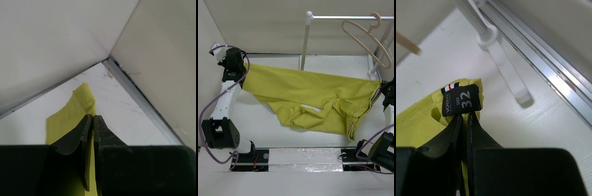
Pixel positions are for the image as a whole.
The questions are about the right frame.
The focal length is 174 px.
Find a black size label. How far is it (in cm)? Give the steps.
Pixel: (462, 100)
Opposite edges: (457, 87), (462, 113)
Size in pixels = √((462 - 457)² + (113 - 87)²) = 26 px
Physical size ≈ 2.0 cm
Depth = focal length × physical size / size in pixels = 174 × 2.0 / 26 = 13.4 cm
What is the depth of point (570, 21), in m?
0.256
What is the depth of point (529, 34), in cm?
40.3
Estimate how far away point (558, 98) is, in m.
0.321
